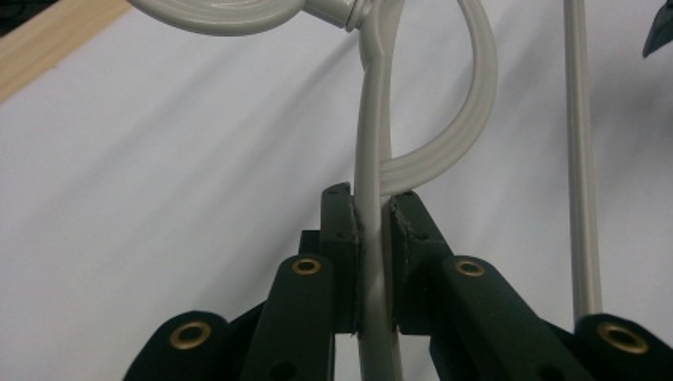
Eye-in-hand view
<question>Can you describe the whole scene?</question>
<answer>Two dark gripper fingers with brass-coloured rings at their joints are on either side of a pale, glossy rod that has curved pieces joined to it. Another pale, straight rod stands to the right. Behind them is a plain white surface, with a light wooden edge in the upper left corner.</answer>
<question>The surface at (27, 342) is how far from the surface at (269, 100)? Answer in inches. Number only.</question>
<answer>8.3</answer>
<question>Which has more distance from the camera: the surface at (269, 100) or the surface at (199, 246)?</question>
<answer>surface at (269, 100)</answer>
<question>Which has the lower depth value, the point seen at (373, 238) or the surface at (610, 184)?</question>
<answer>point seen at (373, 238)</answer>
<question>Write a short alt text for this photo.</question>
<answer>A dark gripper closes around a pale rod with curved pieces attached, above a white surface.</answer>
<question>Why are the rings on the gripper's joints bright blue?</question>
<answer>They aren't blue; they're brass-coloured.</answer>
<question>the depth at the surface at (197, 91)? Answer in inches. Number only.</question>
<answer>10.6</answer>
